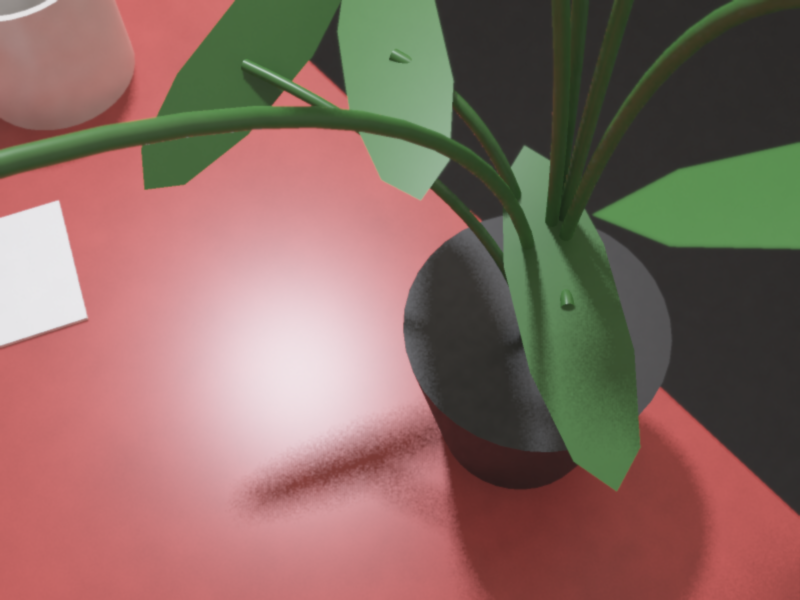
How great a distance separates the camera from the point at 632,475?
0.40 m

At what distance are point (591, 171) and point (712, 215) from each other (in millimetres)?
130

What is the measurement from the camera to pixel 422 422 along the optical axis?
41.6 cm

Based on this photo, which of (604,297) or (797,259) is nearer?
(604,297)

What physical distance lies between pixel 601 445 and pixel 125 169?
12.26 inches

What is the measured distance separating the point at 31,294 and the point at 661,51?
4.720 ft

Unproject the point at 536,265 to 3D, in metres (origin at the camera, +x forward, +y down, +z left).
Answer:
(0.279, -0.010, -0.039)

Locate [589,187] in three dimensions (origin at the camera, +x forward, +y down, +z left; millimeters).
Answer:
(250, -29, -49)

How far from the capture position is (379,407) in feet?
1.38

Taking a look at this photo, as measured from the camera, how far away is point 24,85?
46.7cm

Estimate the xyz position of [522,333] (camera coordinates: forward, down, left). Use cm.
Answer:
(27.3, 0.9, -3.4)

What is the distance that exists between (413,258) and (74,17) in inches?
7.58

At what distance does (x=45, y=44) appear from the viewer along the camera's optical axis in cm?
44.9

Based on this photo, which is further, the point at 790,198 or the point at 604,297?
the point at 604,297

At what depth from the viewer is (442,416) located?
0.34 m

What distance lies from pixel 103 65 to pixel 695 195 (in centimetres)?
42.1

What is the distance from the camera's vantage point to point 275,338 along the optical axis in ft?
1.43

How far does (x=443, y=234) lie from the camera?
0.46m

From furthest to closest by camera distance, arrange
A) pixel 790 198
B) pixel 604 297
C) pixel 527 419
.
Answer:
pixel 527 419 > pixel 604 297 > pixel 790 198

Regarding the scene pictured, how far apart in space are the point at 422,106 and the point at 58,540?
249 millimetres

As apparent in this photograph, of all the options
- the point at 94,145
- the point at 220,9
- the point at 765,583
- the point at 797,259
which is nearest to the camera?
the point at 94,145

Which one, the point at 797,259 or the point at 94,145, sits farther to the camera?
the point at 797,259

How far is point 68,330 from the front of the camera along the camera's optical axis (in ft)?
1.45
